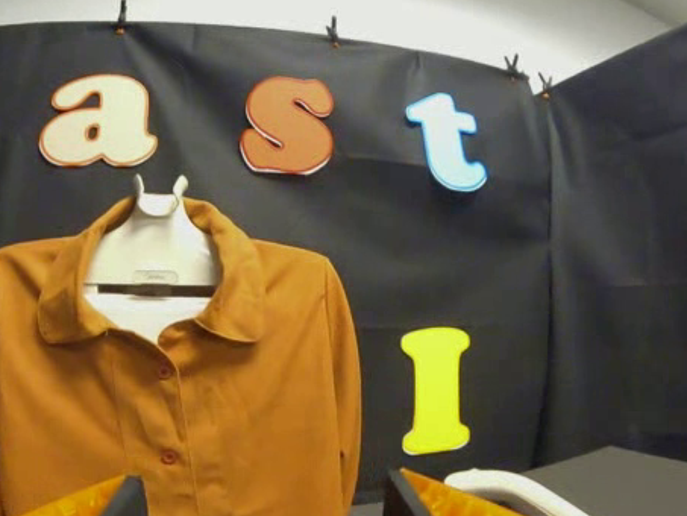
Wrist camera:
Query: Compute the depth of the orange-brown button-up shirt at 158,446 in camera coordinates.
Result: ~422 millimetres
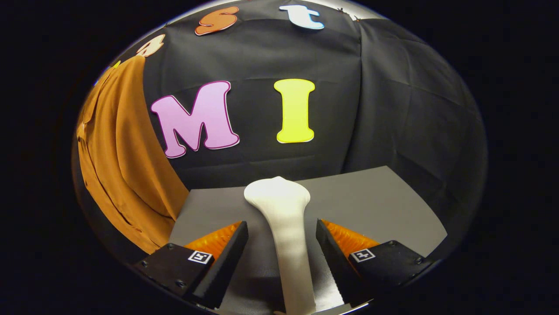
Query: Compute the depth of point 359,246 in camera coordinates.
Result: ~82 millimetres
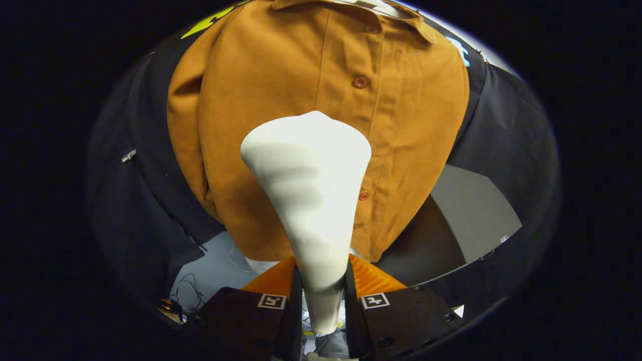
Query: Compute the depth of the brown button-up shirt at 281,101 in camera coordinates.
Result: ~138 millimetres
